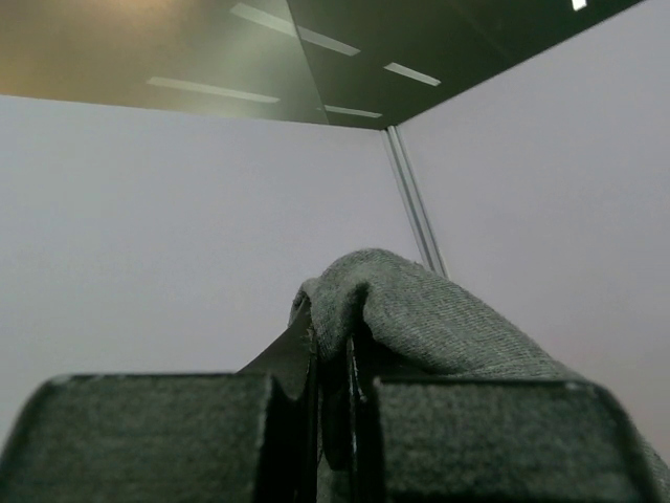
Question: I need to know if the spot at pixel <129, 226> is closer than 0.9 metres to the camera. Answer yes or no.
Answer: Yes

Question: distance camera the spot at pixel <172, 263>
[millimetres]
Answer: 457 millimetres

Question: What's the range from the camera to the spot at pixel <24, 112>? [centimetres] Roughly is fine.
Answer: 39 centimetres

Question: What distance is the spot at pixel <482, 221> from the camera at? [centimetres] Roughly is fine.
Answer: 80 centimetres

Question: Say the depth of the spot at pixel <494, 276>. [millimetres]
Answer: 800 millimetres

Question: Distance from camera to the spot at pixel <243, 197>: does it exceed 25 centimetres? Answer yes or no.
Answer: Yes

